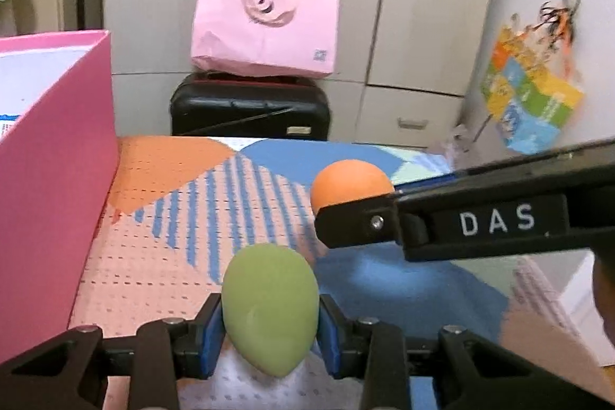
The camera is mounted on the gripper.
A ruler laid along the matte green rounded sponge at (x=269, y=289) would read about 5 centimetres.
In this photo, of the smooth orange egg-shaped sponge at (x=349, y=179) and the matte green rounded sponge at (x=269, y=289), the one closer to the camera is the matte green rounded sponge.
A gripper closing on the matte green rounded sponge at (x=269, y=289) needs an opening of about 3 centimetres.
